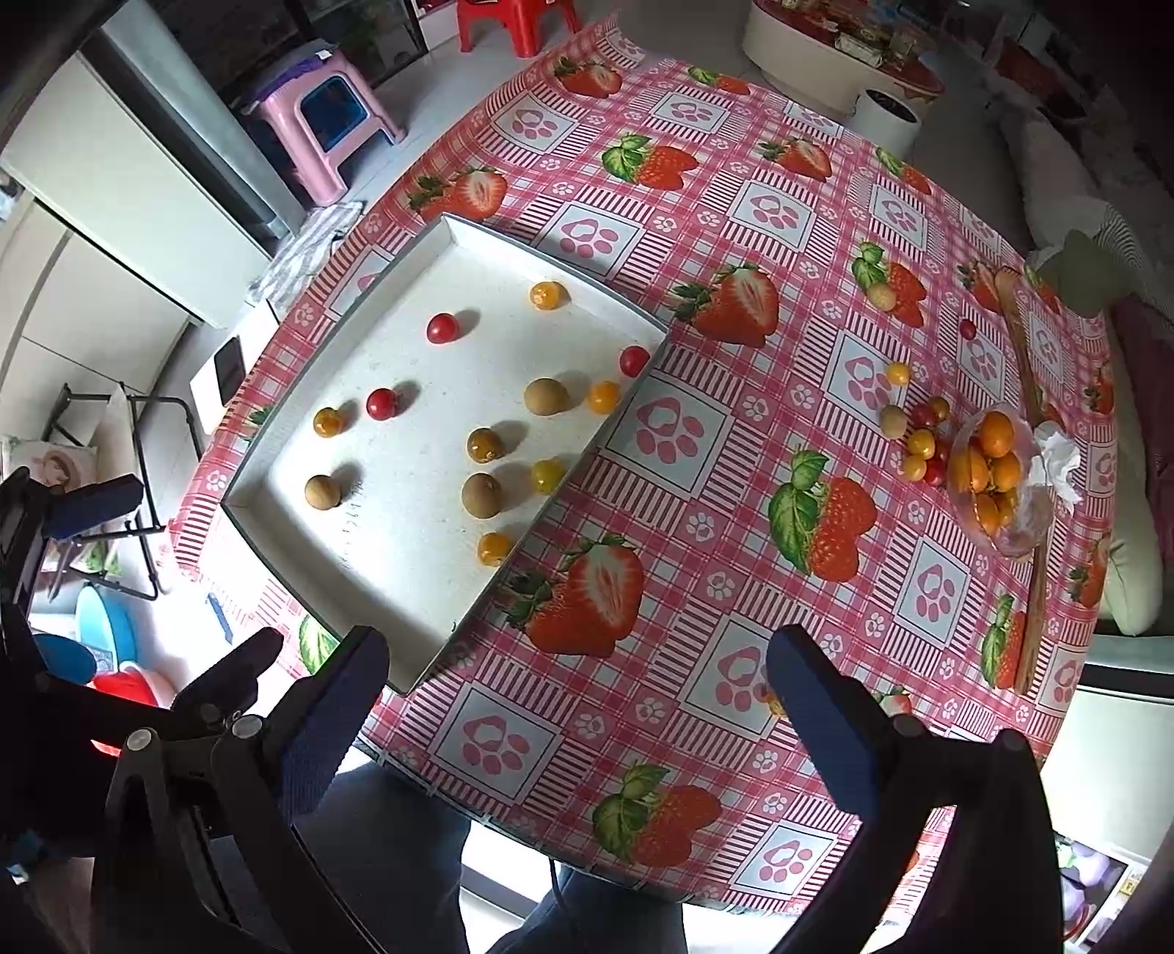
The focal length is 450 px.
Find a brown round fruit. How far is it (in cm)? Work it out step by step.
Position in the image: (483, 492)
Edge pixels: (481, 473), (481, 519)
Span in the image = 519 - 473 = 46 px
Physical span ≈ 2.8 cm
Depth = focal length × physical span / span in the image = 450 × 2.8 / 46 = 27.4 cm
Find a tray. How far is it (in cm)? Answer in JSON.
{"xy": [389, 561], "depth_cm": 29.0}
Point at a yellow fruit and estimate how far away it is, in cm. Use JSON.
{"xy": [919, 442], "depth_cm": 27.2}
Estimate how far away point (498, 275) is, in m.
0.32
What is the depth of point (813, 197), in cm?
32.3
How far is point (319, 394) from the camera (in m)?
0.31
